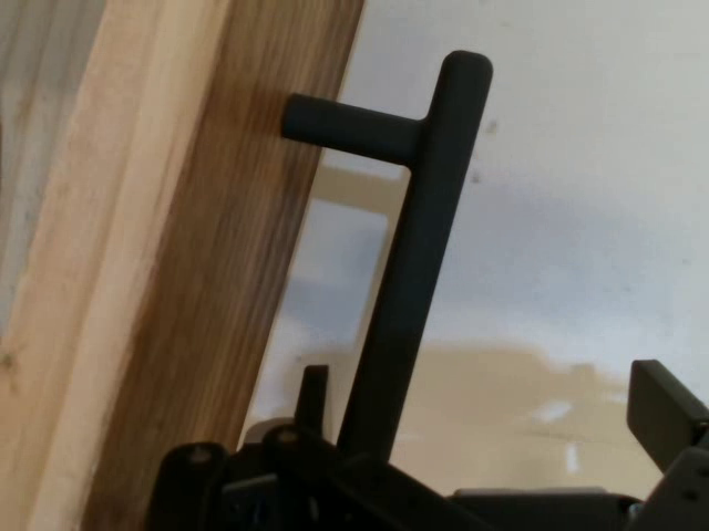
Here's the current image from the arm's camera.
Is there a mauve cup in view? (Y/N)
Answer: N
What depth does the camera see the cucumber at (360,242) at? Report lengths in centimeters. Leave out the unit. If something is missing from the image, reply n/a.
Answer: n/a
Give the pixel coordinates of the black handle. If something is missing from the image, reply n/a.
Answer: (415,254)
